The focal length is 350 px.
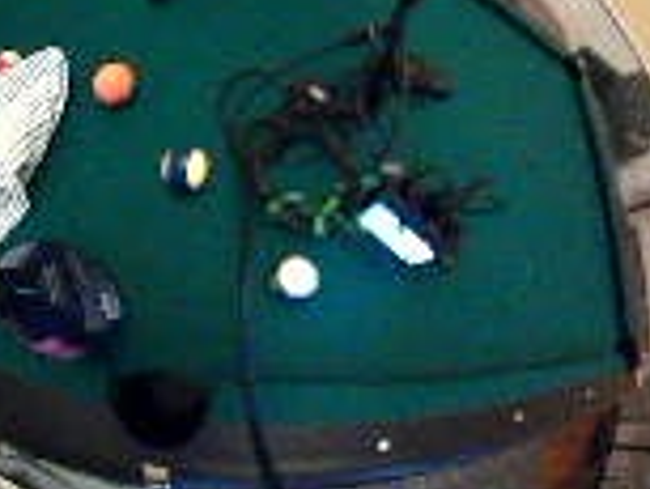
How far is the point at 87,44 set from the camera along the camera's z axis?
15.11 inches

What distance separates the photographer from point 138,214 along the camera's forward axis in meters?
0.384

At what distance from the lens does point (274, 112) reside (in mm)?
462

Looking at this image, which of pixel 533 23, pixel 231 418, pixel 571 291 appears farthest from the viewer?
pixel 533 23

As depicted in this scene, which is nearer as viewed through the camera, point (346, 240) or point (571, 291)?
point (346, 240)

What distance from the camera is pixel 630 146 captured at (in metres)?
1.615

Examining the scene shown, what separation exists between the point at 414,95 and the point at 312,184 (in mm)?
281

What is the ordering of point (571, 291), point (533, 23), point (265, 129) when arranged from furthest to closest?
1. point (533, 23)
2. point (571, 291)
3. point (265, 129)

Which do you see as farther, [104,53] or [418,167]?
[418,167]

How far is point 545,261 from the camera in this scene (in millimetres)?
621

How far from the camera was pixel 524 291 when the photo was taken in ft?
1.910

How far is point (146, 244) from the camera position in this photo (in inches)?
15.04

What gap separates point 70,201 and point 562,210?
0.924 metres

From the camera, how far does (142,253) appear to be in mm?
378

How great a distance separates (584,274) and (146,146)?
89.8 cm

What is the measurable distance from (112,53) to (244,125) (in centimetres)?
23.9

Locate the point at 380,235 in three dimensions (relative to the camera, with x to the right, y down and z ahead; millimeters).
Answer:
(75, -11, 470)

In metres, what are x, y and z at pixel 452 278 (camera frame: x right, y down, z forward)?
(0.200, 0.058, 0.528)

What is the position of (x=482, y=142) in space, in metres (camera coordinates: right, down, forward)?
(0.311, -0.198, 0.622)

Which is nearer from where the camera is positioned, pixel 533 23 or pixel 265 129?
pixel 265 129

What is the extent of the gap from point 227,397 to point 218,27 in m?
0.517

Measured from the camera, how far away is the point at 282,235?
448 millimetres

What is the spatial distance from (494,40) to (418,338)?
798 mm
